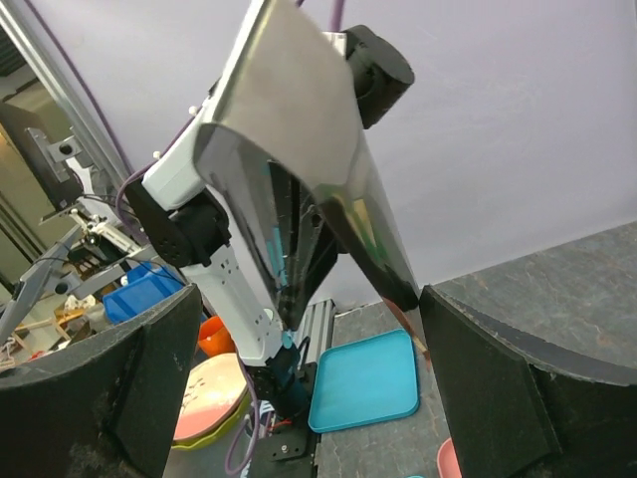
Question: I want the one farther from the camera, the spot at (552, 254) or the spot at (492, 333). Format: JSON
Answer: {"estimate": "spot at (552, 254)"}

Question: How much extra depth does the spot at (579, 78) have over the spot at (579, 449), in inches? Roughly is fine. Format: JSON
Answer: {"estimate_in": 25}

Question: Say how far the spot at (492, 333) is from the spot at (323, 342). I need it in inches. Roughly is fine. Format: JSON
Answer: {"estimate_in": 30}

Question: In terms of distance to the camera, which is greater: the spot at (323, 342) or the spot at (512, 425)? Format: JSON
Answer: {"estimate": "spot at (323, 342)"}

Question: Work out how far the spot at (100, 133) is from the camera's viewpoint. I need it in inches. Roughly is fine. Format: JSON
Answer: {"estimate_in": 32}

